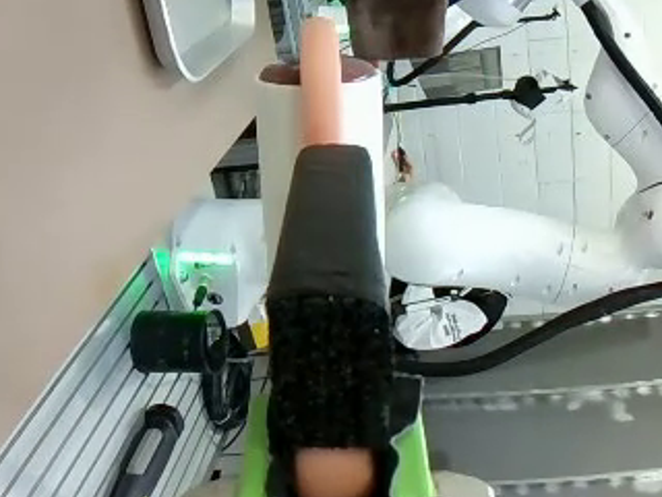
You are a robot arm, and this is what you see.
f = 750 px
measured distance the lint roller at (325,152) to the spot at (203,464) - 97.6 centimeters.
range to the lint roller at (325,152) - 16.4 centimeters.
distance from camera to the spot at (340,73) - 19.6 centimeters.
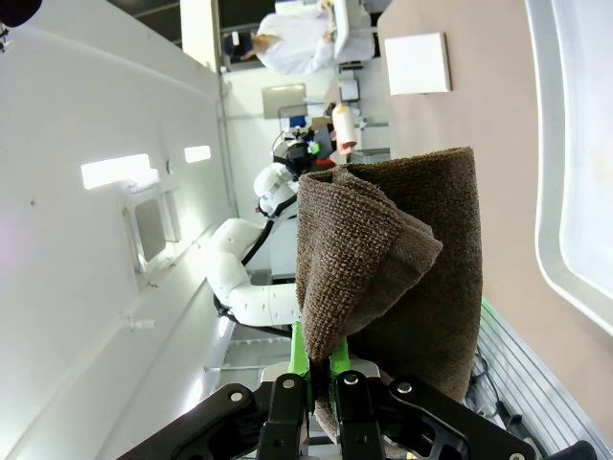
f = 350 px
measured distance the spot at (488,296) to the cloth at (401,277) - 46.5 centimeters.
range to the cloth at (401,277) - 11.0 centimeters.
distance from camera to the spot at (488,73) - 39.8 centimeters.
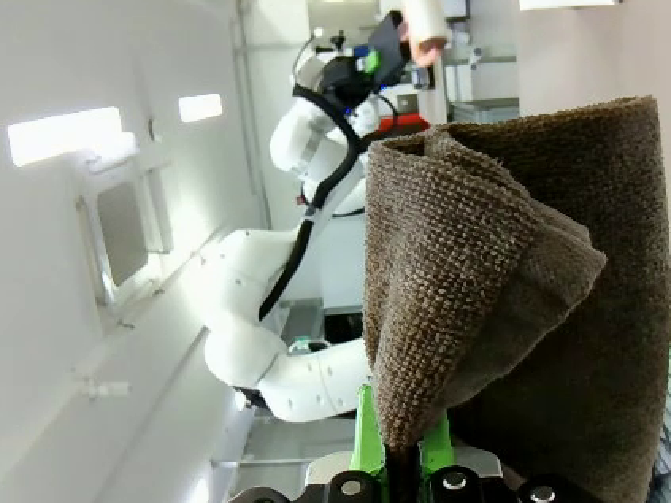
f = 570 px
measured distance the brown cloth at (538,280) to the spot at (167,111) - 415.7 centimeters.
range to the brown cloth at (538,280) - 10.6 centimeters.
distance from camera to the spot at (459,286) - 10.7 centimeters.
